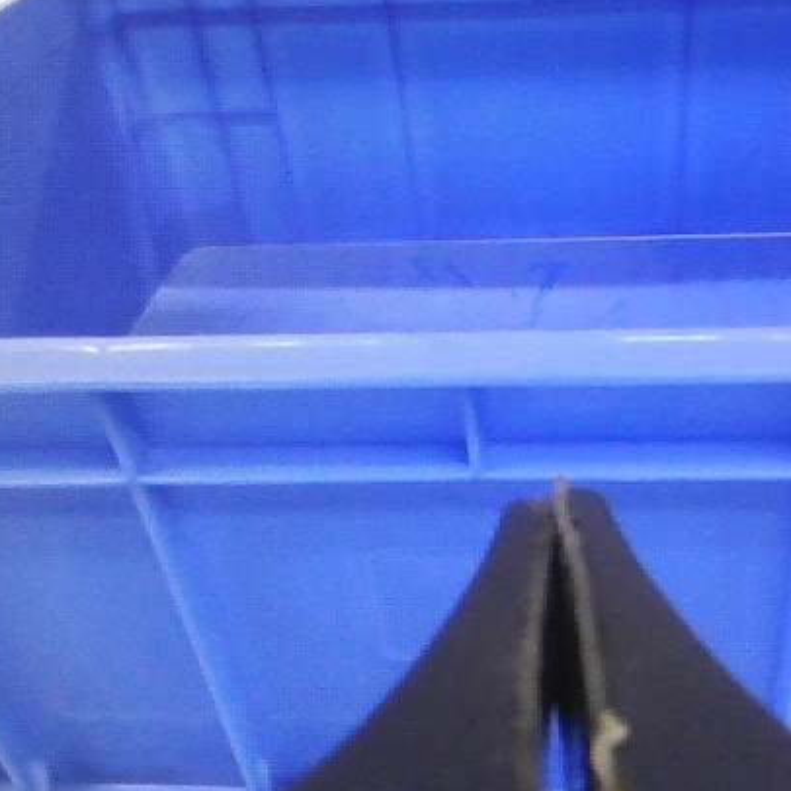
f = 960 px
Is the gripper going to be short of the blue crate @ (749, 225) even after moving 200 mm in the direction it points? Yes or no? Yes.
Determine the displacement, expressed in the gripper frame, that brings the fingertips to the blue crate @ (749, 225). Right: 106 mm, down: 67 mm, forward: 393 mm.
